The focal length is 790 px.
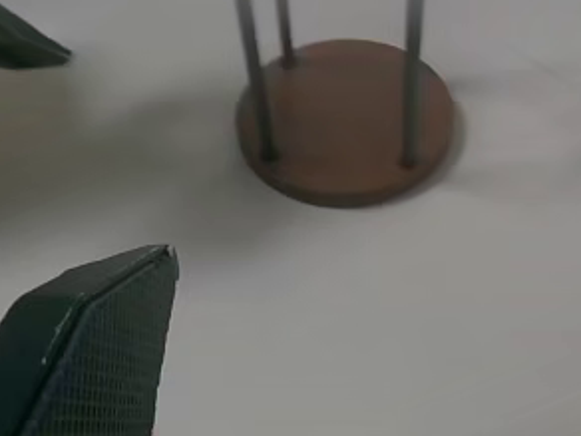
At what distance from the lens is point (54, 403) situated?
69mm

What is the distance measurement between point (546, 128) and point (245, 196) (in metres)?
0.147

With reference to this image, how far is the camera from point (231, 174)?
359 millimetres

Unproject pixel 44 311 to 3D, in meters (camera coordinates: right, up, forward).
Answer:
(-0.023, -0.009, 0.077)

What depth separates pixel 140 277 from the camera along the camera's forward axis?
0.091m

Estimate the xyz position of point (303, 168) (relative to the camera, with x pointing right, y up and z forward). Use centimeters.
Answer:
(0.7, 2.2, 35.1)

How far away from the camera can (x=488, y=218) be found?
13.35 inches

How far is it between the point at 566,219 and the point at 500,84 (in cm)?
8.6

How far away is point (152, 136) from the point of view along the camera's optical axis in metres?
0.376

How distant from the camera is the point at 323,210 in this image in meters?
0.345

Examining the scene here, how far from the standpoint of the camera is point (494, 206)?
0.343 meters

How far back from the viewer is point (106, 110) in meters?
0.389

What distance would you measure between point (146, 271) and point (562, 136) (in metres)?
0.313

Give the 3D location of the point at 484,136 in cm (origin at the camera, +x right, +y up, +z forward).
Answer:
(9.3, 3.9, 36.7)

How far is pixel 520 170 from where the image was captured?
35.4cm
